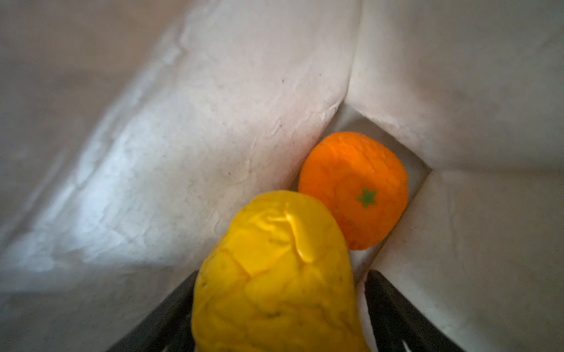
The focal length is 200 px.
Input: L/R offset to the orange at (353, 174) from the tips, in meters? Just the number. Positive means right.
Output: 0.038
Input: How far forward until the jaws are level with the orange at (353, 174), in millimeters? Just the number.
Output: 32
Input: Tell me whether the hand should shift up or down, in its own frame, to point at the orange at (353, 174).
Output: up
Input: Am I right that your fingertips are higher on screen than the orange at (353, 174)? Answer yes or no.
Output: No
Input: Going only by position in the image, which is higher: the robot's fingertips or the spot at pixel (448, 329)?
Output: The robot's fingertips
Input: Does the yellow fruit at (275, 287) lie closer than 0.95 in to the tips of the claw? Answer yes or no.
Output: No
